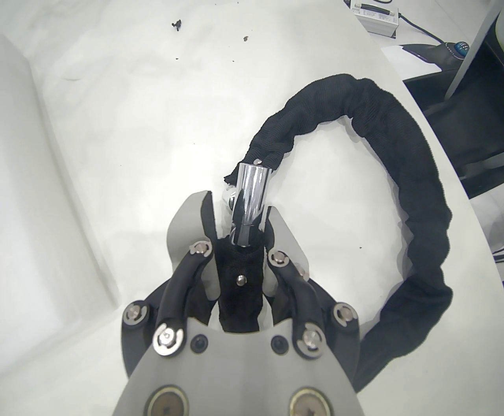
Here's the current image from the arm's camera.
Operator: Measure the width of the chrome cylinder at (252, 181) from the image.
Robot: About 2 cm, judging by the image.
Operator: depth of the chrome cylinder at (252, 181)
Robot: Depth: 11 cm.
